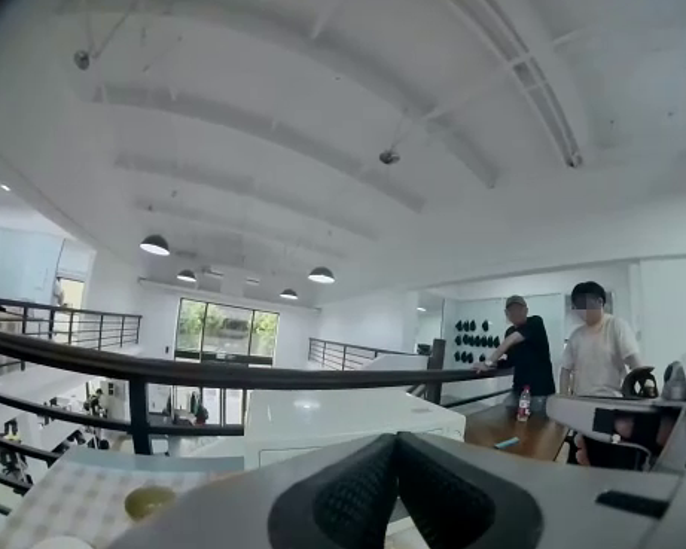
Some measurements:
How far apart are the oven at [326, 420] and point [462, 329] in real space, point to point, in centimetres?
Looks like 501.5 cm.
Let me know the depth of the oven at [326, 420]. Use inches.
Approximately 13.3 in.
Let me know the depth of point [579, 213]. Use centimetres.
Point [579, 213] sits about 163.4 cm away.
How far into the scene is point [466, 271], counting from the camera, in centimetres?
Its depth is about 279.2 cm.
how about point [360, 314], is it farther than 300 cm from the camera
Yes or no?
yes
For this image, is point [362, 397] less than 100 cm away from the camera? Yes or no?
yes
